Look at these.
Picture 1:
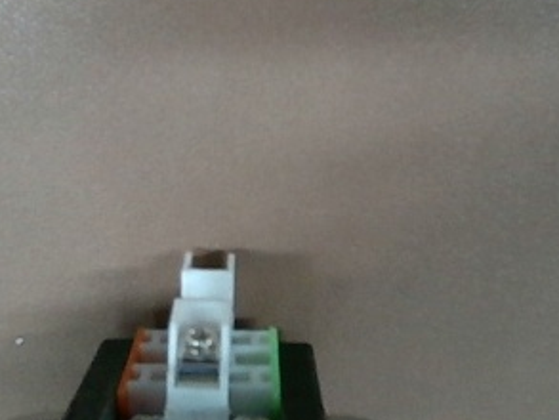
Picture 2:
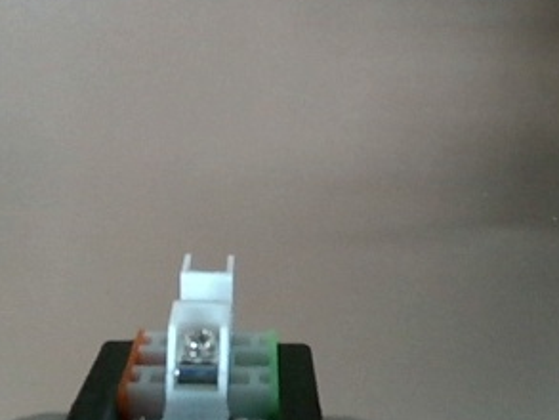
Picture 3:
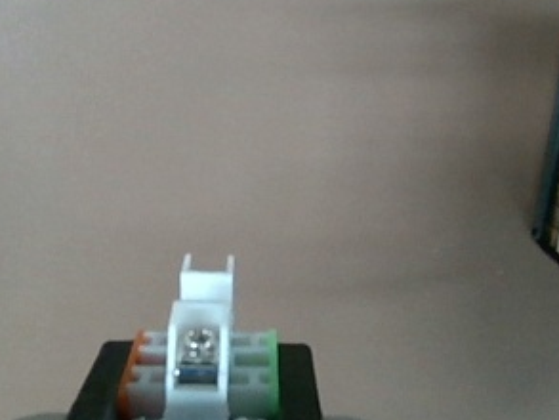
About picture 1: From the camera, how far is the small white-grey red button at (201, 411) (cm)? 13.2 centimetres
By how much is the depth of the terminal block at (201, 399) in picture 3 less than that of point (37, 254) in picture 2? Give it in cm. 29.0 centimetres
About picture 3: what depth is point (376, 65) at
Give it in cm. 41.2 centimetres
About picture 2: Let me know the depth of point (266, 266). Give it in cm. 42.8 centimetres
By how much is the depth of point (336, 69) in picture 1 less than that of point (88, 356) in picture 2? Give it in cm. 29.7 centimetres
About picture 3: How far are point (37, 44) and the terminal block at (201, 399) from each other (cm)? 31.7 centimetres
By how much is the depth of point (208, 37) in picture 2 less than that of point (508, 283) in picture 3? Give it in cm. 7.9 centimetres
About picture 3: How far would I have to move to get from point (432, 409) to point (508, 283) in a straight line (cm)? 9.4 centimetres
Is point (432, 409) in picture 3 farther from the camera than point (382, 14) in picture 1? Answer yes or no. yes
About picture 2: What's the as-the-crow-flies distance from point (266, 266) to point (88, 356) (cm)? 12.0 centimetres
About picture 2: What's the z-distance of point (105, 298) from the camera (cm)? 43.2 centimetres
